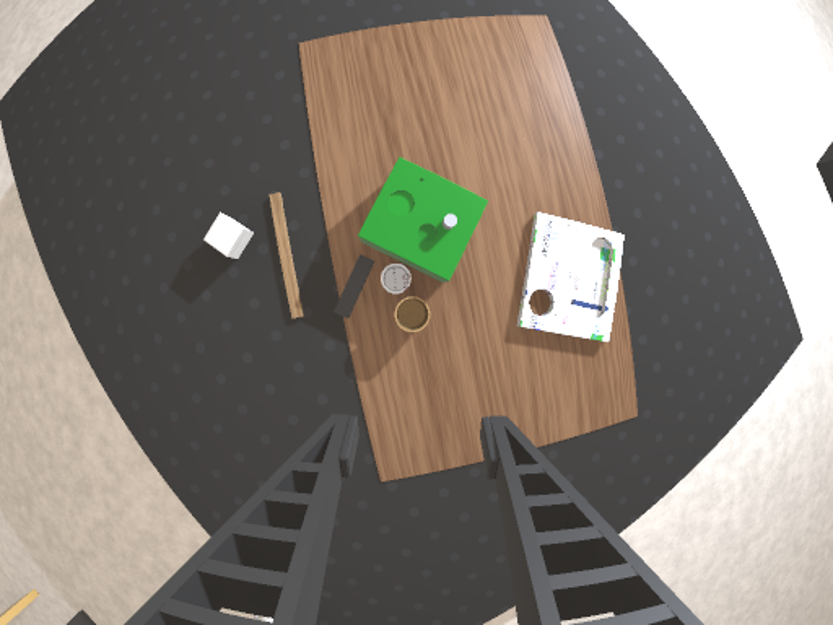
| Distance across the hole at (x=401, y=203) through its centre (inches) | 1 in |
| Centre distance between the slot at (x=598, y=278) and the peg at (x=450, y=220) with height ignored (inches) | 8 in |
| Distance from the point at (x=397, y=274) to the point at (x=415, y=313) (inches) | 2 in |
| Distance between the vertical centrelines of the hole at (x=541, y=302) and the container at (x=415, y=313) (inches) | 6 in |
